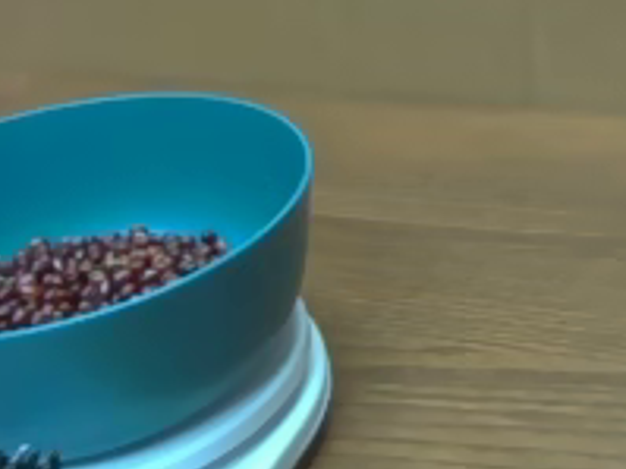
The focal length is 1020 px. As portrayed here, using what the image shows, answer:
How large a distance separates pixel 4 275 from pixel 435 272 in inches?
7.18

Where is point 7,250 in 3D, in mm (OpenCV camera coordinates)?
(-116, 5, 443)

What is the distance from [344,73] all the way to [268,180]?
29.8cm

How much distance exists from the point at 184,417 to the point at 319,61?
1.301 ft

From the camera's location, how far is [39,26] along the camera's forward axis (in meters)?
0.792

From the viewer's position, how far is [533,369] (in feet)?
1.356

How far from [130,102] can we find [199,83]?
0.317 metres

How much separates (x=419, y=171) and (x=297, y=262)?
0.235 m

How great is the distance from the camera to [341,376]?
431 millimetres

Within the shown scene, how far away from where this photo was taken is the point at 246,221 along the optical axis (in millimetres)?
430

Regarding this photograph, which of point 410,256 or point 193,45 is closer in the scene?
point 410,256

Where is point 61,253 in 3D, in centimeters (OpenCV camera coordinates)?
(-9.4, 0.6, 43.3)

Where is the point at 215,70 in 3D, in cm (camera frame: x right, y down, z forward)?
(-6.5, -11.5, 74.0)

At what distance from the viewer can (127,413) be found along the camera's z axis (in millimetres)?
332

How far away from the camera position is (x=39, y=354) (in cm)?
30.5

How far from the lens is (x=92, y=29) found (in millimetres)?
772

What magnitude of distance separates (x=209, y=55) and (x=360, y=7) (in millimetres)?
124

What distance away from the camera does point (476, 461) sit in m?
0.375

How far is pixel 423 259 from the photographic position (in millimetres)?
499
